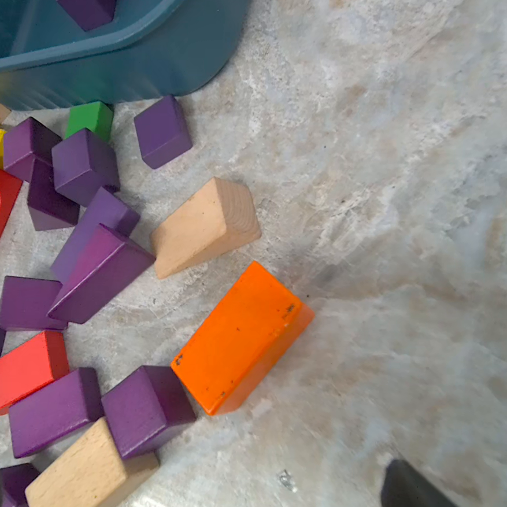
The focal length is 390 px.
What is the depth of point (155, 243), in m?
0.247
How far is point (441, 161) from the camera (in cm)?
18.9
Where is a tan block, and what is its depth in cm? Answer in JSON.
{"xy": [211, 226], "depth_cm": 21.4}
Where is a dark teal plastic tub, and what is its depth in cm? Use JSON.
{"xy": [126, 60], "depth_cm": 21.8}
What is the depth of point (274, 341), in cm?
18.2
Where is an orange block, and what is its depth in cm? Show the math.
Location: (257, 320)
Opposite edges: (193, 396), (285, 287)
Apparent size = √((285 - 193)² + (396 - 287)²) = 143 px
Physical size ≈ 6.6 cm
Distance from the camera = focal length · physical size / apparent size = 390 · 6.6 / 143 = 18.0 cm
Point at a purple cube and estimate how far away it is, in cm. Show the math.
Location: (60, 409)
Opposite edges: (41, 388), (66, 435)
Apparent size = √((66 - 41)² + (435 - 388)²) = 53 px
Physical size ≈ 3.2 cm
Distance from the camera = focal length · physical size / apparent size = 390 · 3.2 / 53 = 23.5 cm
